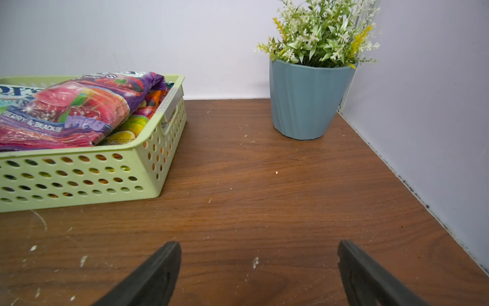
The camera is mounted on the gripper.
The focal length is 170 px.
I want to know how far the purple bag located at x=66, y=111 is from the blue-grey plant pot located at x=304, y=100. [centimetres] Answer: 28.9 centimetres
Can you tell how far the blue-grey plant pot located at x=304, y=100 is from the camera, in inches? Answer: 10.3 inches
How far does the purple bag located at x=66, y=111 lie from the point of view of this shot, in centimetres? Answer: 17.8 centimetres
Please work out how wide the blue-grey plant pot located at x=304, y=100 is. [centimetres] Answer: 11.3 centimetres
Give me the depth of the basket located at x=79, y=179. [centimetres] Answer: 18.1 centimetres
